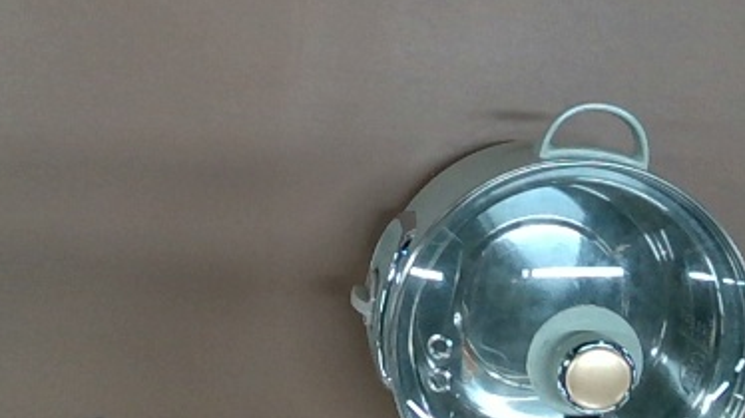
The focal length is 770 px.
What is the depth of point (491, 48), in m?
0.603
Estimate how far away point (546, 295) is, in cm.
58.9
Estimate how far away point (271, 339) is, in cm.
61.6
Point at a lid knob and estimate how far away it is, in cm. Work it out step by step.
Position in the image: (596, 373)
Opposite edges: (574, 355), (622, 403)
Size in the image = sqrt((622 - 574)**2 + (403 - 355)**2) = 68 px
Real size ~ 3.9 cm
Depth = focal length * real size / size in the image = 770 * 3.9 / 68 = 44.2 cm
